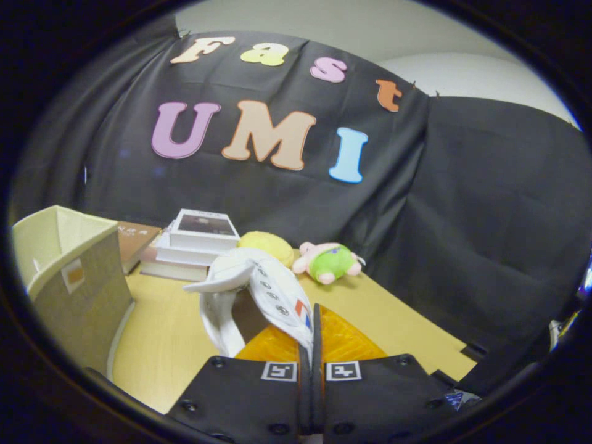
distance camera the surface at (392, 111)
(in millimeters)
967 mm.
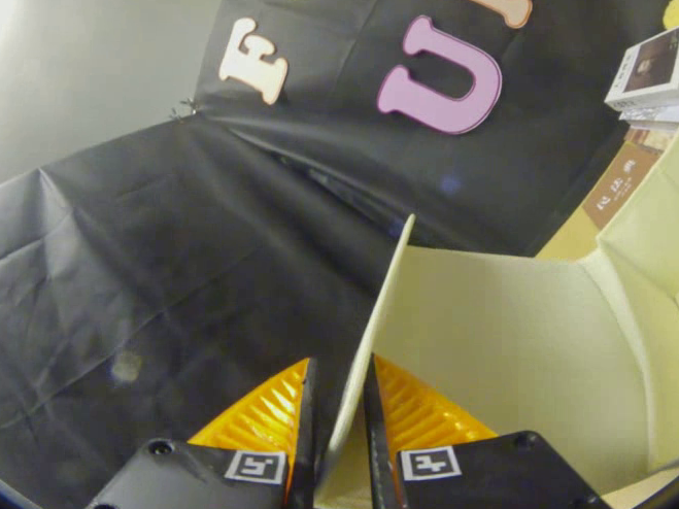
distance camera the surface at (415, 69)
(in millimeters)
771 mm.
